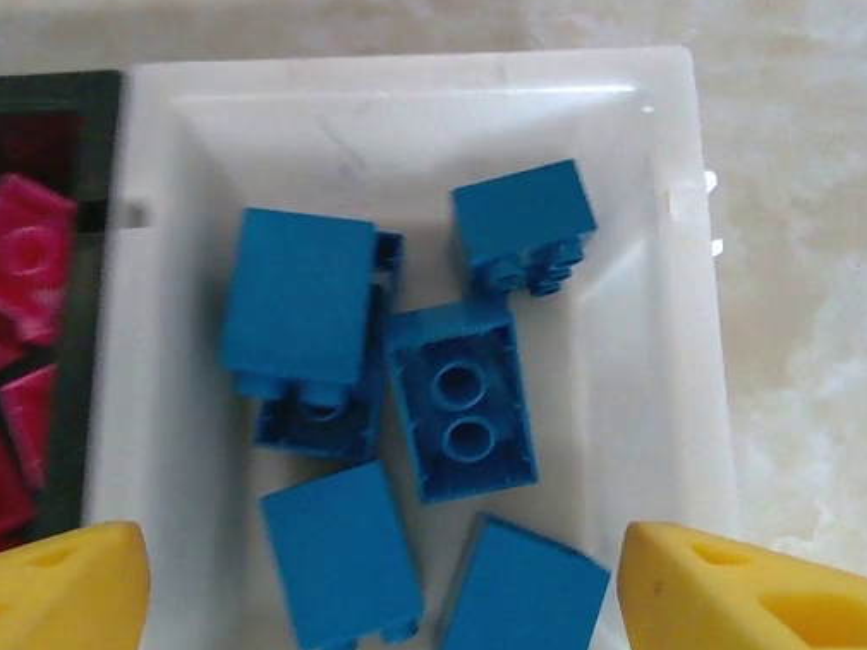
Q: How much approach distance remains between the fingertips and the white bin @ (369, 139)?
(A) 0.091 meters
(B) 0.176 meters
A: A
Q: How far must the arm move sideways so the gripper is aligned with the blue lego @ (522, 611)?
(A) 0.033 meters right
(B) 0.033 meters left
A: A
Q: The six-stud blue brick @ (301, 285) is to the right of the end effector, true?
(A) No
(B) Yes
A: A
Q: How far away along the pointing direction is the blue lego @ (522, 611) from the gripper fingertips?
(A) 0.043 meters
(B) 0.027 meters
A: A
Q: What's the approach distance from the fingertips to the six-stud blue brick @ (301, 285)?
(A) 0.195 meters
(B) 0.072 meters
(C) 0.119 meters
A: B
Q: How much should the hand move in the plane perpendicular to the gripper's axis to point right at the white bin?
(A) 0.003 meters left; 0.038 meters down
(B) 0.003 meters left; 0.038 meters up
A: B
